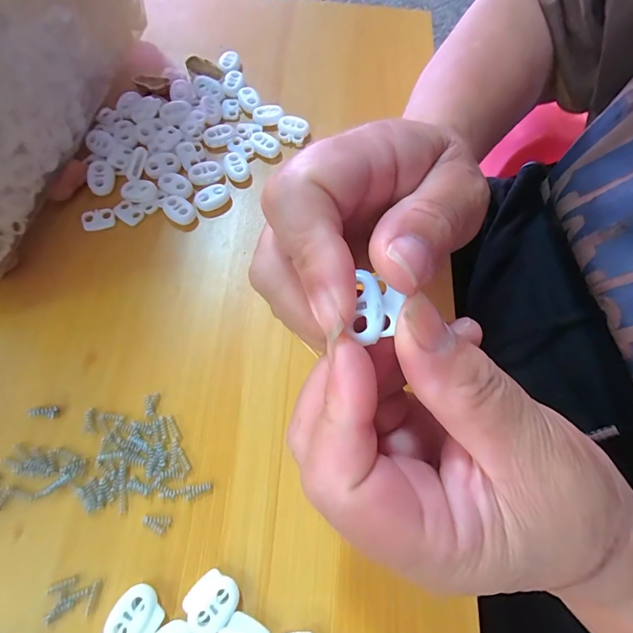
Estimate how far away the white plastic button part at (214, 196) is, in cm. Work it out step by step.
Edges: (195, 205), (229, 191)
Real size ~ 2.3 cm
Size in pixels = sqrt((229 - 195)**2 + (205 - 191)**2) = 37 px
Focal length ~ 370 px
Distance = focal length * real size / size in pixels = 370 * 2.3 / 37 = 23.0 cm
